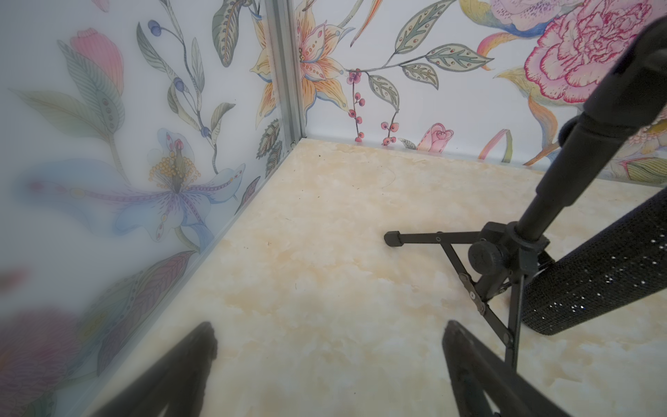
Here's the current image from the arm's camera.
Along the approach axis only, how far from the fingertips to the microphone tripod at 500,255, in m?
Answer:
0.061 m
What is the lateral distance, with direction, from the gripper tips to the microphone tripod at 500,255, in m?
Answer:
0.113 m to the right
